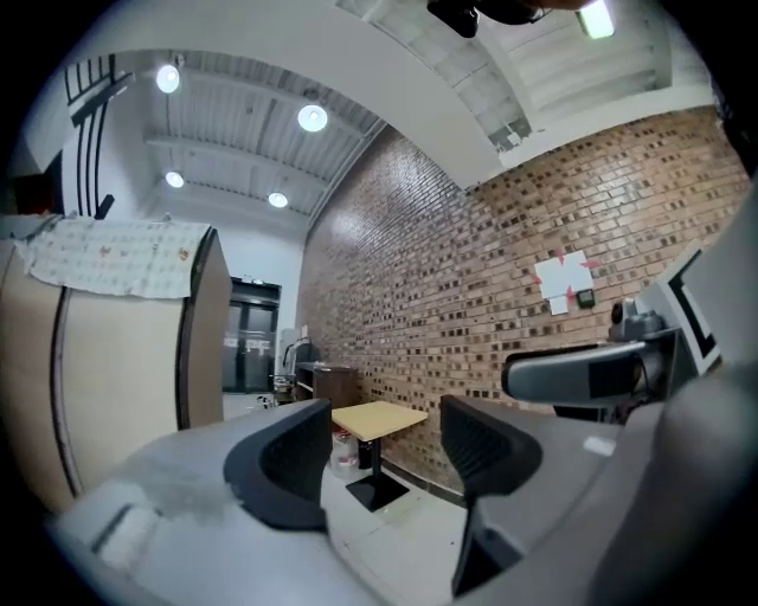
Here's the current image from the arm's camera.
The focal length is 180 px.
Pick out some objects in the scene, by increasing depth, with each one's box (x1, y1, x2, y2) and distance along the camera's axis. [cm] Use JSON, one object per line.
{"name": "dark wooden cabinet", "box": [295, 362, 359, 408], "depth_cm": 174.1}
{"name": "round ceiling lamp", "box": [269, 193, 288, 208], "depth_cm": 411.1}
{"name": "black framed glass door", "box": [223, 301, 277, 393], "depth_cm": 421.1}

